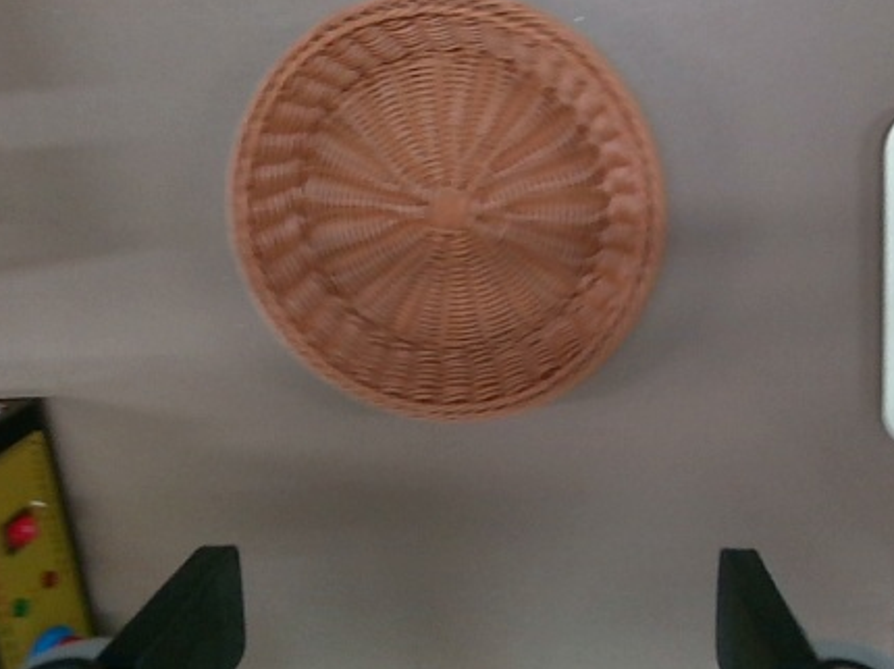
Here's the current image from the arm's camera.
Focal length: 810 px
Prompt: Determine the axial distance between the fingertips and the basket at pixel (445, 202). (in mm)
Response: 432 mm.

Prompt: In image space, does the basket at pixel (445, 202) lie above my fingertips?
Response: Yes.

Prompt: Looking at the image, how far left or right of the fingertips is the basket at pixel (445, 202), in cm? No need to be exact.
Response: 6 cm to the left.

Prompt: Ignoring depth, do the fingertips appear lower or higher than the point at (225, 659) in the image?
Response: Higher.

